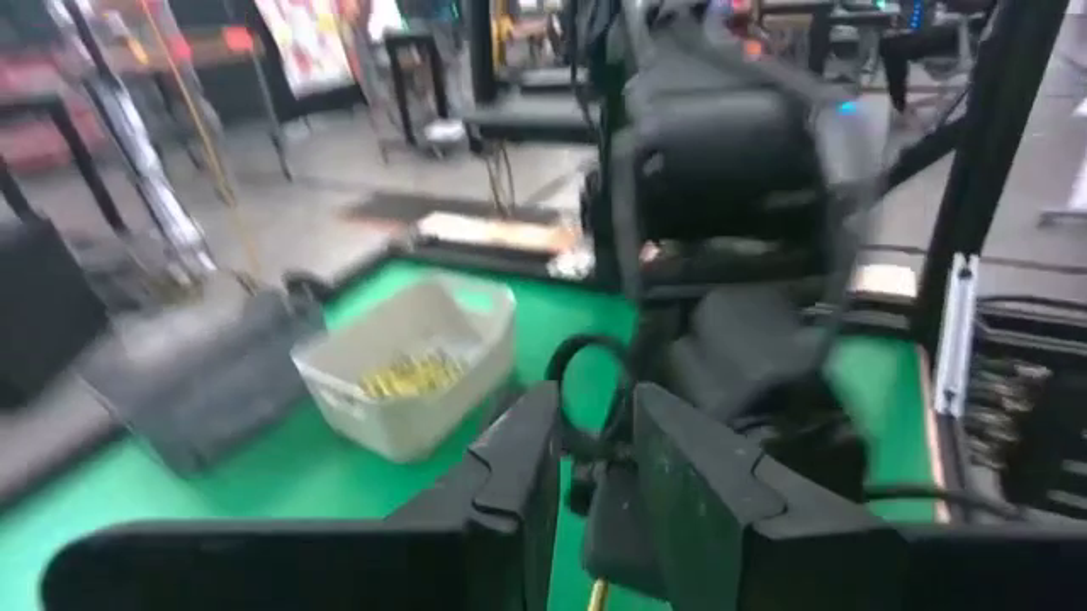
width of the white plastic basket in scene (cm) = 20.1
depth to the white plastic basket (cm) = 61.8
